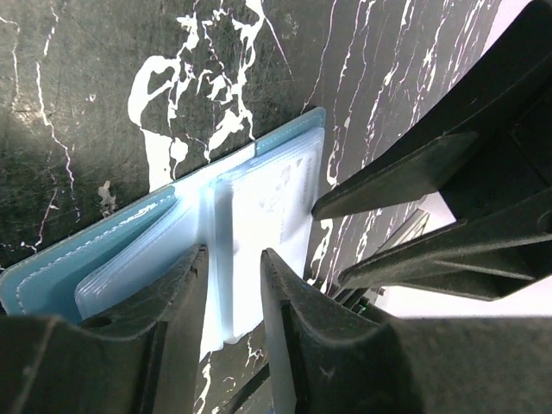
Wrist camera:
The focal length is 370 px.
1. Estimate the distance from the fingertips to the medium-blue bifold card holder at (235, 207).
approx. 1.9 cm
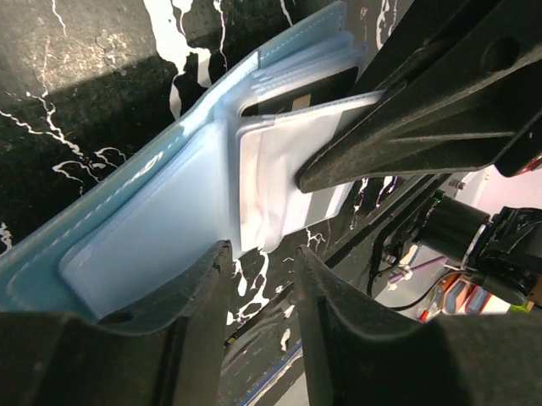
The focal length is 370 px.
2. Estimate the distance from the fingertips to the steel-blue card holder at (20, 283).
approx. 8.2 cm
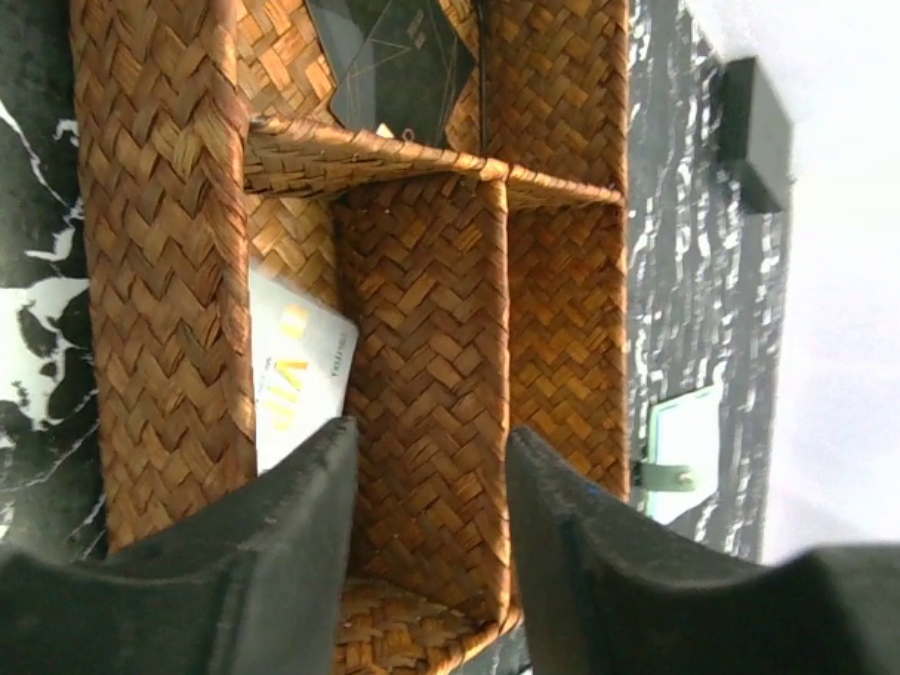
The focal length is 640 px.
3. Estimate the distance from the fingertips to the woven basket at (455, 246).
approx. 8.5 cm
